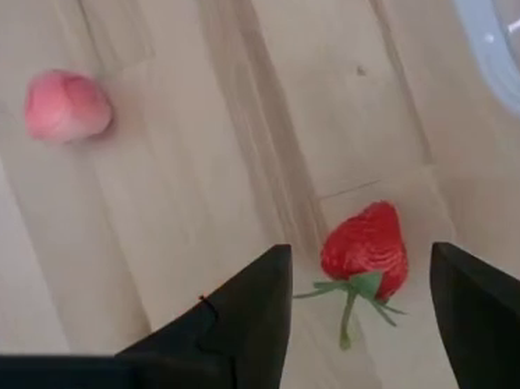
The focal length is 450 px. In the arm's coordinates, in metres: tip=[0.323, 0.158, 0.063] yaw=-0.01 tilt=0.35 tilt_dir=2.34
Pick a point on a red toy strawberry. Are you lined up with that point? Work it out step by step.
Red toy strawberry: pixel (365, 251)
Where the gripper would land: (382, 221)
Offset right in the image ~ -0.004 m
Offset up in the image ~ -0.009 m
Image right, in the arm's axes = (cos(yaw), sin(yaw)) = (cos(-0.01), sin(-0.01)) = (1.000, -0.010)
Image up, in the arm's axes = (-sin(yaw), cos(yaw)) = (0.010, 1.000)
Move = offset right * image right + offset up * image up = -0.004 * (1.000, -0.010) + (-0.009) * (0.010, 1.000) = (-0.004, -0.009) m
Goal = tip + move = (0.323, 0.158) + (-0.004, -0.009) = (0.319, 0.149) m
Distance to move = sqrt((-0.004)**2 + (-0.009)**2) = 0.010 m
Lined up (within 0.02 m)? 0.010 < 0.02, so yes
